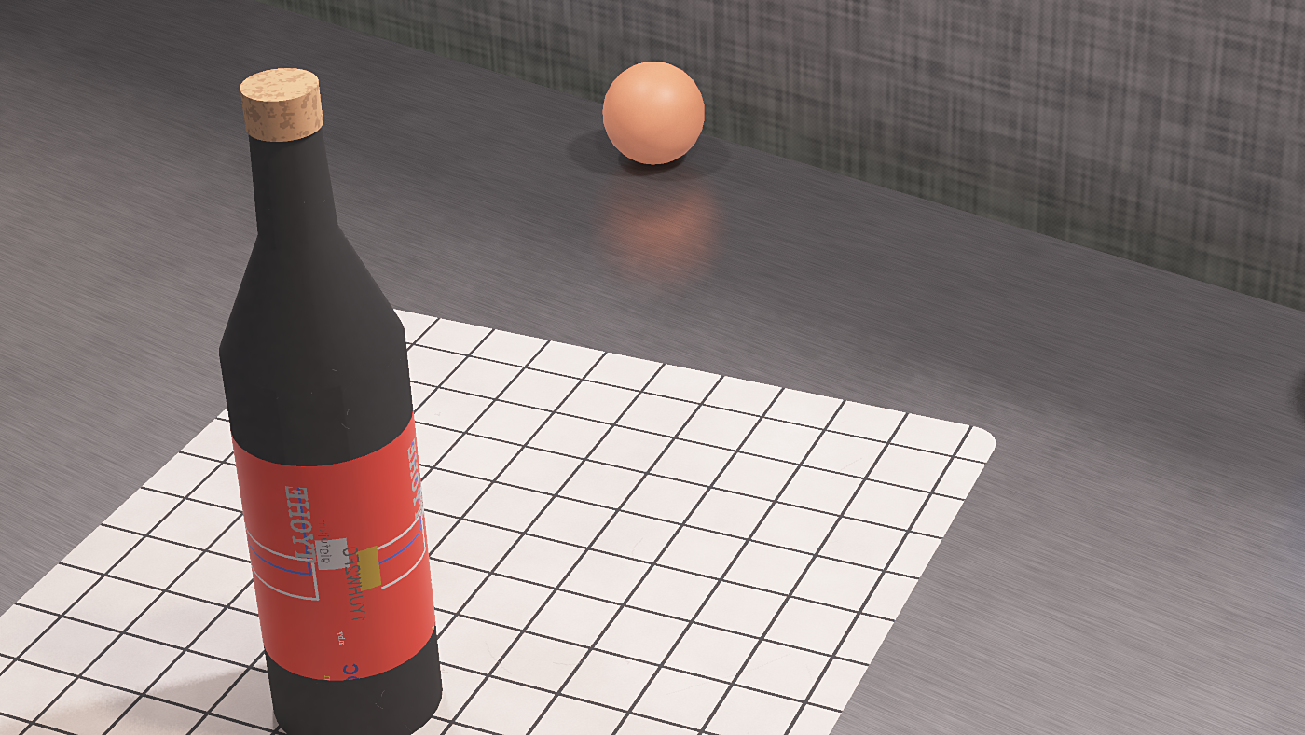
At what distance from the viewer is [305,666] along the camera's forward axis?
1.025 m

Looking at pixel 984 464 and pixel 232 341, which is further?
pixel 984 464

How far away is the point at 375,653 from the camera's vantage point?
1.022 metres

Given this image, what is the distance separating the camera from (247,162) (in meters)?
1.544

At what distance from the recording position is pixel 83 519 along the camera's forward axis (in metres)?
1.207

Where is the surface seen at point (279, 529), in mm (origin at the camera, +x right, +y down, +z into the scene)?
(-154, 67, 989)

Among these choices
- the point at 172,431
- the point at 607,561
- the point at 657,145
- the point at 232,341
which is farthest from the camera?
the point at 657,145

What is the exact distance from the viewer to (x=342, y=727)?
103.9cm

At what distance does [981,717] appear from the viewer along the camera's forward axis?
1.051 m

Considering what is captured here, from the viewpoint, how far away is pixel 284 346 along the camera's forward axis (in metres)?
0.947

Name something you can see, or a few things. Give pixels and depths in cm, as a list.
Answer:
- ball (653,113): 147.8 cm

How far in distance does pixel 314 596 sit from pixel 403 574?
39 mm

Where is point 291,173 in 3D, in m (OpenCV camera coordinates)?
(-0.139, -0.075, 0.925)

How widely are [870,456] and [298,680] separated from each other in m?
0.341

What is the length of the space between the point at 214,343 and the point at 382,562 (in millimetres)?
384

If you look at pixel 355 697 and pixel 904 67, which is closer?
pixel 355 697

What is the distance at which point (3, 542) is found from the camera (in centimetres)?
119.2

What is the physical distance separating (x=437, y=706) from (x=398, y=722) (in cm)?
2.7
